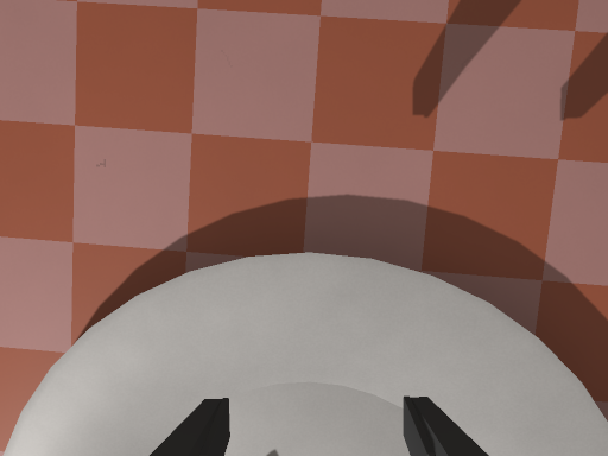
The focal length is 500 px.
Q1. camera to the spot at pixel (486, 134) distance pls
(in millimetres)
A1. 171

Q2. What's the z-distance of the spot at pixel (67, 360) from the camera in millimetres?
A2. 171

Q3. how far between the spot at pixel (406, 135) and the spot at pixel (67, 360)
(in millimetres)
A3. 139

